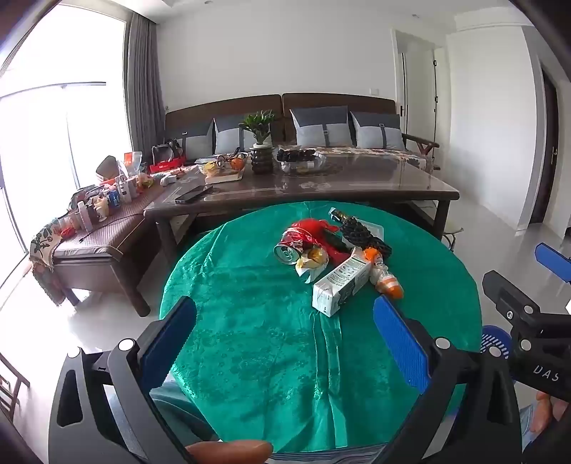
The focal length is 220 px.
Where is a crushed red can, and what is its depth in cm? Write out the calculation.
Pixel: (296, 240)
Endpoints: (276, 256), (309, 233)
Size in the image = sqrt((309 - 276)^2 + (256 - 233)^2) = 40 px
Physical size: about 8.1 cm
Depth = focal length * physical size / size in the image = 220 * 8.1 / 40 = 44.5 cm
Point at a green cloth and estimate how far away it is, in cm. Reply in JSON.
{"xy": [290, 376], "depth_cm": 24.2}
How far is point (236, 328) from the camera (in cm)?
31.8
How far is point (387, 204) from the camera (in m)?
1.094
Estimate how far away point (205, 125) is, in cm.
190.4
